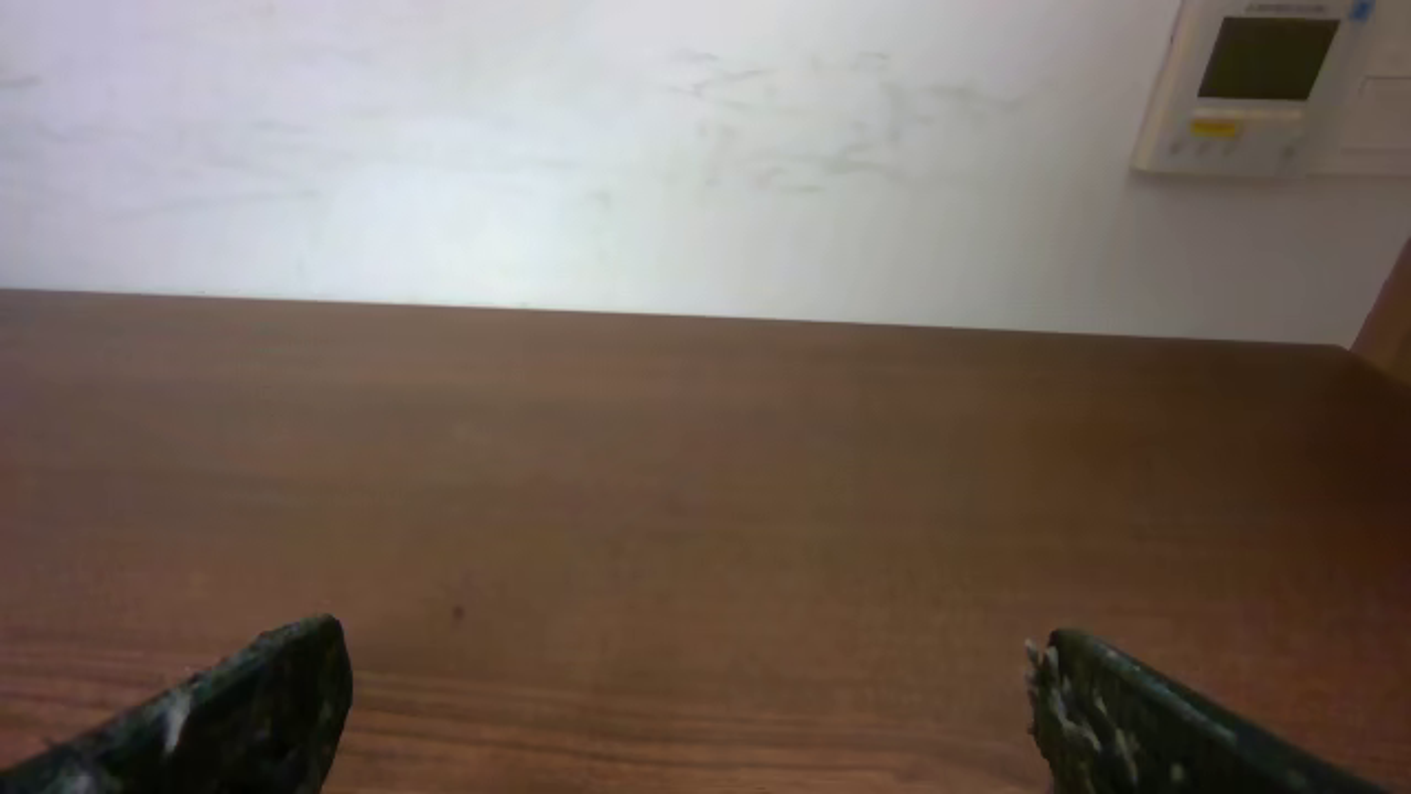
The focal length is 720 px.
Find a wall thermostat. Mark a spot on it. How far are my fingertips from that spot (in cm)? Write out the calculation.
Where the fingertips would meet: pixel (697, 659), depth ~ 9.5 cm
Wall thermostat: pixel (1268, 78), depth ~ 51.1 cm
Ahead = object depth - fingertip depth = 51.1 - 9.5 = 41.6 cm
Right of the fingertips ~ 41.1 cm
Down from the fingertips ~ -26.4 cm
Distance = sqrt(ahead**2 + right**2 + down**2) = sqrt(41.6**2 + 41.1**2 + (-26.4)**2) = 64.2 cm
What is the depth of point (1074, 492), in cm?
41.7
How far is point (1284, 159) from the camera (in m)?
0.541
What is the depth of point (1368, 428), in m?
0.494
